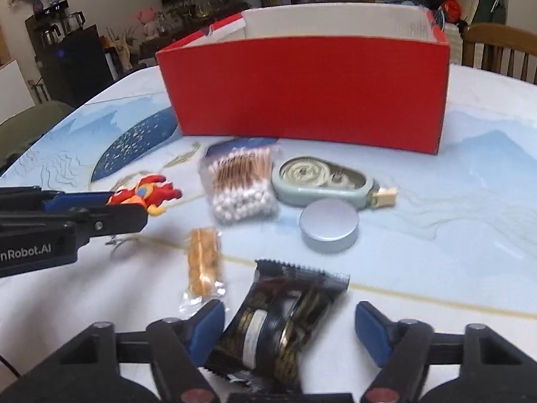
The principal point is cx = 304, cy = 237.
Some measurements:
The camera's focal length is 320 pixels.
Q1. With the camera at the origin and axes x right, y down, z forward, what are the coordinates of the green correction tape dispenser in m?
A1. 0.024, -0.037, 0.234

